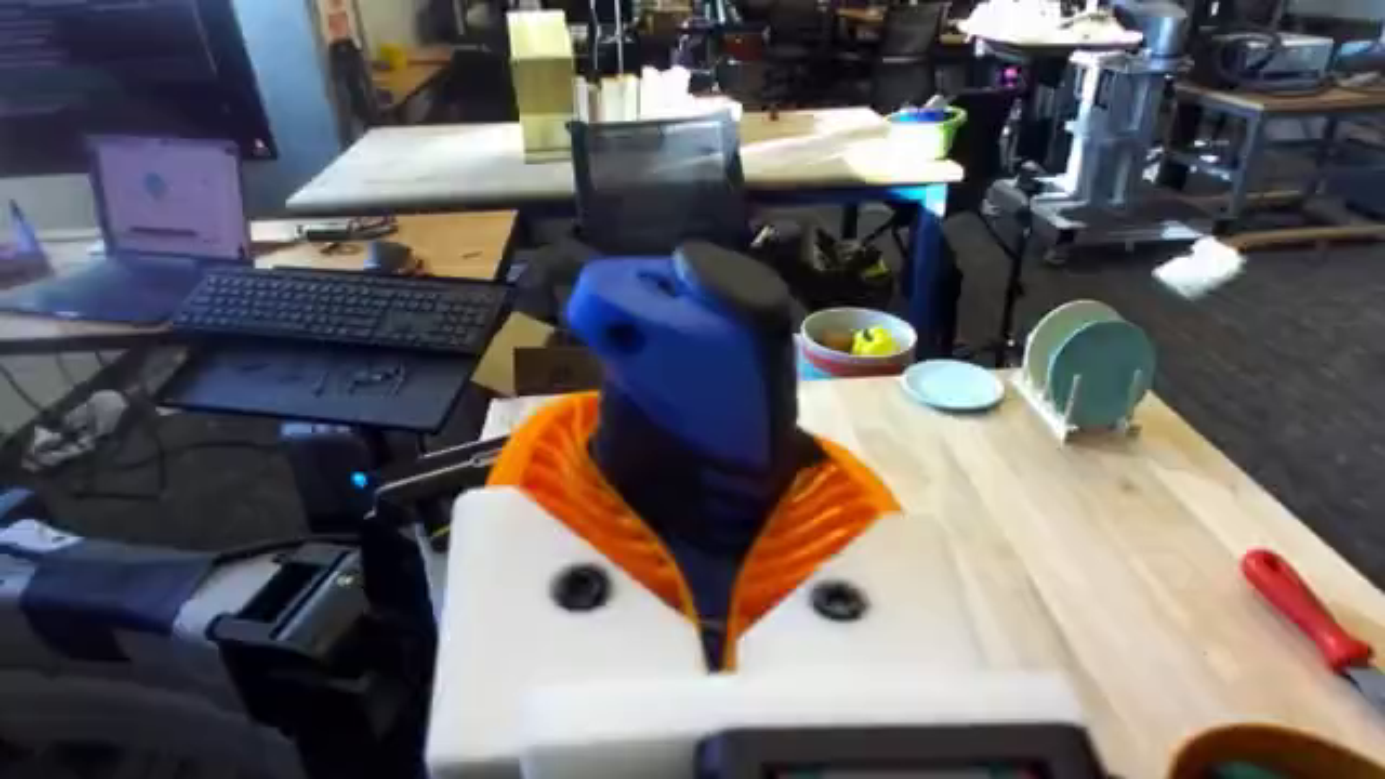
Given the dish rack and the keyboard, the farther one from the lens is the keyboard.
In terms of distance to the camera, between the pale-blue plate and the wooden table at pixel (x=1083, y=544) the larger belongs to the pale-blue plate.
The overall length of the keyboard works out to 44 cm.
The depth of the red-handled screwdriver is 59 cm.
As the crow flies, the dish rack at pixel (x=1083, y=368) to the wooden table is 21 cm.
